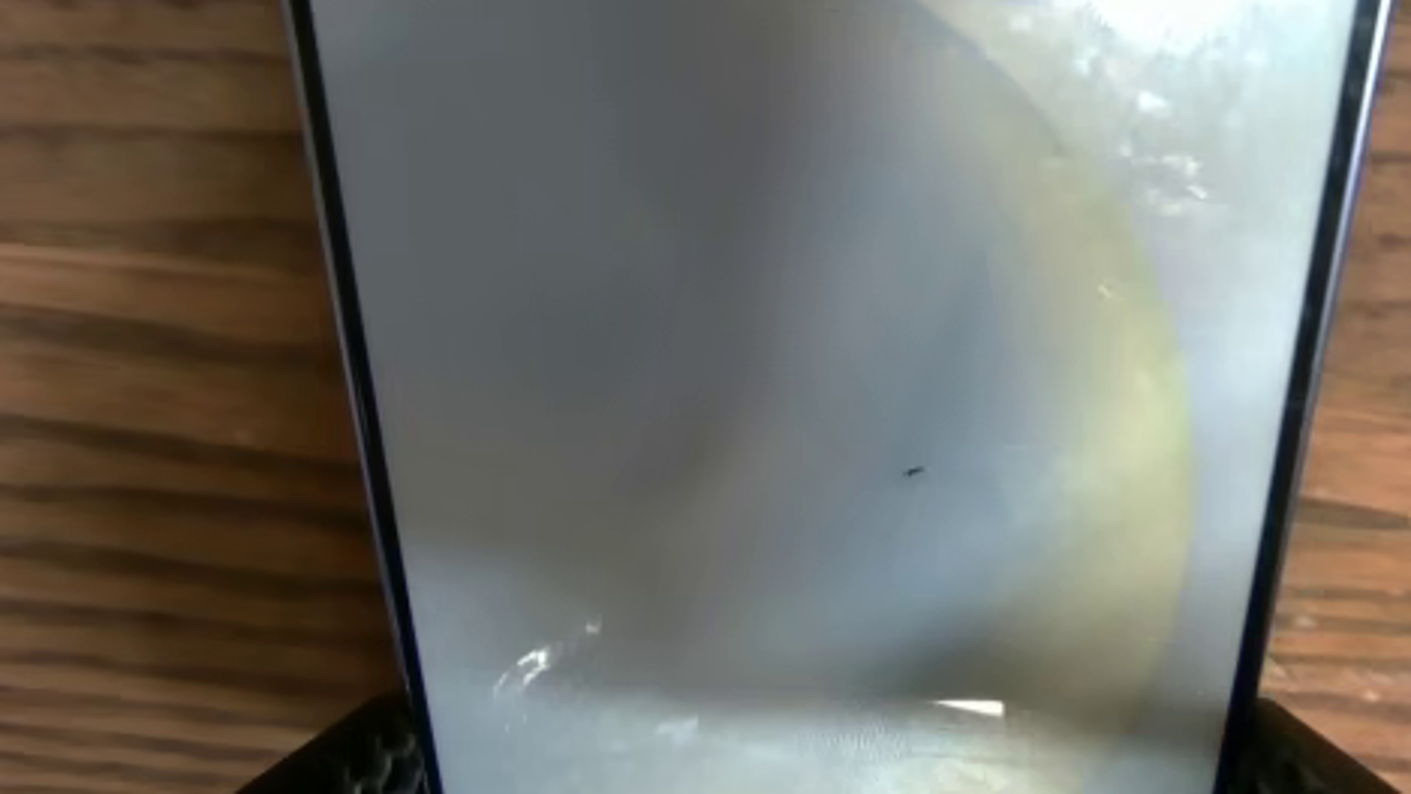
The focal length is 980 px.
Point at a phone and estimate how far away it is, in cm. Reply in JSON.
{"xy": [837, 157], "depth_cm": 7.5}
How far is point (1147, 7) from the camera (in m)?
0.072
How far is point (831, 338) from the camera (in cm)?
8.0
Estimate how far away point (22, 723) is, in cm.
9.5
